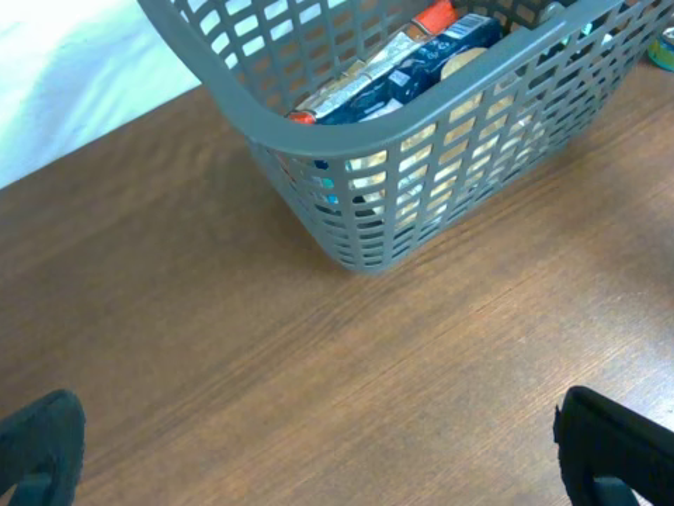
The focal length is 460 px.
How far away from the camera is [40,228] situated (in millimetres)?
564

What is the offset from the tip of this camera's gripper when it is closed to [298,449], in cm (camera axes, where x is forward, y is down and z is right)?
(32.2, 14.6, -3.4)

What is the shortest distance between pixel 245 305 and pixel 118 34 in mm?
362

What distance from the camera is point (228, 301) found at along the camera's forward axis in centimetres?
49.1

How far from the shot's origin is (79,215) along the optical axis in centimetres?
56.6

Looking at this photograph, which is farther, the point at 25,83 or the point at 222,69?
the point at 25,83

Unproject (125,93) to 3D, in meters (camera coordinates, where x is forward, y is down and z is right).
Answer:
(0.600, -0.211, -0.280)

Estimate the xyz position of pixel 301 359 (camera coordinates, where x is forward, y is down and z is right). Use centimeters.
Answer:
(45.5, 10.6, -3.6)

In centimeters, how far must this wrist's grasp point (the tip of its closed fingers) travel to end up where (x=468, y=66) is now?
20.4

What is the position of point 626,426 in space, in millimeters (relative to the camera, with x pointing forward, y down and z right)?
(74, 28, 48)

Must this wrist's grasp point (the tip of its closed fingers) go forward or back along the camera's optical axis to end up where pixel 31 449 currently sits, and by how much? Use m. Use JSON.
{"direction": "back", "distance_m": 0.018}

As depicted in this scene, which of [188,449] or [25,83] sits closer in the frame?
[188,449]

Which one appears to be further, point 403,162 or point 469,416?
point 469,416

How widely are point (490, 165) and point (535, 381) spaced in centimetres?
20.4

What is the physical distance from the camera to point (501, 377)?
427 mm

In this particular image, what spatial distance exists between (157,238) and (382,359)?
0.298 metres

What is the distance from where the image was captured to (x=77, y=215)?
0.567 metres

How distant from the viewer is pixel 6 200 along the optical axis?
592 mm

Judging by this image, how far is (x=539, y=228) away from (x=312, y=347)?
10.80 inches

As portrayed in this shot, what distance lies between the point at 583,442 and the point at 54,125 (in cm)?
67.1

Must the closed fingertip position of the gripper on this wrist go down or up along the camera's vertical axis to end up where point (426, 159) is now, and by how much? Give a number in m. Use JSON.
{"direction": "up", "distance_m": 0.095}

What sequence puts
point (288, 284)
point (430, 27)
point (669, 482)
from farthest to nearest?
point (430, 27) > point (288, 284) > point (669, 482)

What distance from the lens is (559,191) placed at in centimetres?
50.9

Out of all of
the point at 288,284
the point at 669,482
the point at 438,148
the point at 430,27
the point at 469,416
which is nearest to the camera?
the point at 669,482

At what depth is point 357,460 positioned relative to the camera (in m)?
0.408

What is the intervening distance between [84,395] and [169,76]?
0.417 metres

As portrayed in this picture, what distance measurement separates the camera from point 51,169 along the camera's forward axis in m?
0.608
